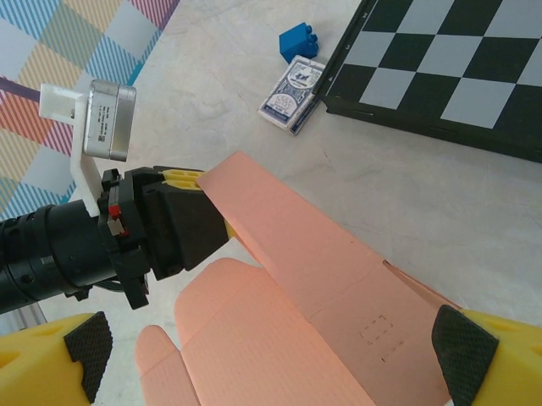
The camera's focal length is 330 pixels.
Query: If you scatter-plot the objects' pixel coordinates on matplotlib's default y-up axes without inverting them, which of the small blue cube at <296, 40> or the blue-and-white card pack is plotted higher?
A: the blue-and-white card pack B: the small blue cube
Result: A
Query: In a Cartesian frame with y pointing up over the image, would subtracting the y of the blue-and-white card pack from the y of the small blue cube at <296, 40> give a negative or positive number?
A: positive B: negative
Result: A
